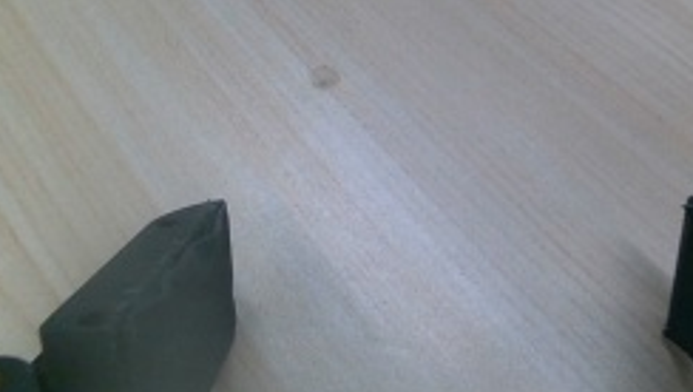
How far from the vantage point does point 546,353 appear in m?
0.101

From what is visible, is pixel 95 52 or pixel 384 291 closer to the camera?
pixel 384 291

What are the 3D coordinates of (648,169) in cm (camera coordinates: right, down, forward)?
(5.9, -0.5, 11.6)

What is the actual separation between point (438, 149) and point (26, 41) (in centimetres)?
10.0

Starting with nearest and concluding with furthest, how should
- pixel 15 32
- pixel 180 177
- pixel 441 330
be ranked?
pixel 441 330, pixel 180 177, pixel 15 32

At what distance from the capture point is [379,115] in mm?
129

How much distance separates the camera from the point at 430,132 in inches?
4.94

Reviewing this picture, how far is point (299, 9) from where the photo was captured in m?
0.146

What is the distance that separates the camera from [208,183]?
12.4 centimetres

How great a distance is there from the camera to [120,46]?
145 millimetres

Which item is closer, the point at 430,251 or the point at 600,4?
the point at 430,251

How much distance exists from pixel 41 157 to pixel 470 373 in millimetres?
96

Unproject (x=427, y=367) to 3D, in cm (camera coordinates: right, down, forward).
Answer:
(1.4, 2.9, 10.2)

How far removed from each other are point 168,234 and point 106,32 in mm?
87

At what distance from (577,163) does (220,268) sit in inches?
2.84

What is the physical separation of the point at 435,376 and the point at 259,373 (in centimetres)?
2.9

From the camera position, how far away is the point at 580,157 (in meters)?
0.119

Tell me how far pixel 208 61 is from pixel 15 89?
4.2cm

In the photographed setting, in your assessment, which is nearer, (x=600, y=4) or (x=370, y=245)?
(x=370, y=245)

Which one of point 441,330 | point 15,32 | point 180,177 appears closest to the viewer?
point 441,330

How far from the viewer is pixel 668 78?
0.416ft

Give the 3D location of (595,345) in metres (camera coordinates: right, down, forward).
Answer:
(0.042, 0.025, 0.101)

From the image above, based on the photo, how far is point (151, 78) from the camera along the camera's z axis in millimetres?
140
